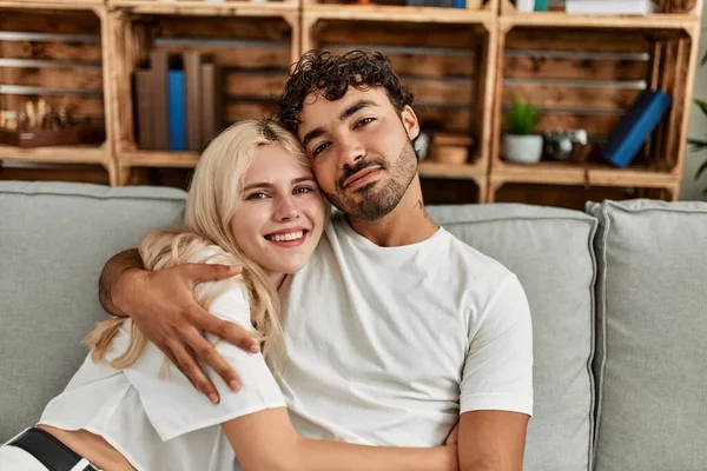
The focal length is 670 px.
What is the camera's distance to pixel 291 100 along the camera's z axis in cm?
135

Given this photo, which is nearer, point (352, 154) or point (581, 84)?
point (352, 154)

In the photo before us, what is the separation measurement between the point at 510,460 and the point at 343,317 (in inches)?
15.0

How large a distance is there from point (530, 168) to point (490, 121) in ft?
0.61

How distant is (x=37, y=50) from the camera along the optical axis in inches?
93.5

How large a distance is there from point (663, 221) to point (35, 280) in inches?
52.9

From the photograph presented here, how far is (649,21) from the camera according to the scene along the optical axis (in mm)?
1891

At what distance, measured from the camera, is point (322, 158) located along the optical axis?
4.14ft

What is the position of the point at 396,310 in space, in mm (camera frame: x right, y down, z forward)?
(79, 137, 1238)

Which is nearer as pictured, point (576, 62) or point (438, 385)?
point (438, 385)

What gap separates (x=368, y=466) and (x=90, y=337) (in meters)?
0.54

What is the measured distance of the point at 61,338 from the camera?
4.68 ft

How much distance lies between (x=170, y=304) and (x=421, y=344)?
0.44 metres

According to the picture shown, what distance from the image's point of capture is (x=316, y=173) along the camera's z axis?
1269 millimetres

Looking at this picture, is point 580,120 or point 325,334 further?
point 580,120

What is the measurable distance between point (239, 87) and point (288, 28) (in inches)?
10.4

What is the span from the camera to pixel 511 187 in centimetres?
243

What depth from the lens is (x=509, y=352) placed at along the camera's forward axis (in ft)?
3.82

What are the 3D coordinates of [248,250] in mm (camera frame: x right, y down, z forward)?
(-192, 27, 1229)

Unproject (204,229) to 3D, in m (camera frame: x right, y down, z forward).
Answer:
(-0.27, -0.01, 1.24)

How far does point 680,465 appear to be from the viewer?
4.31 ft
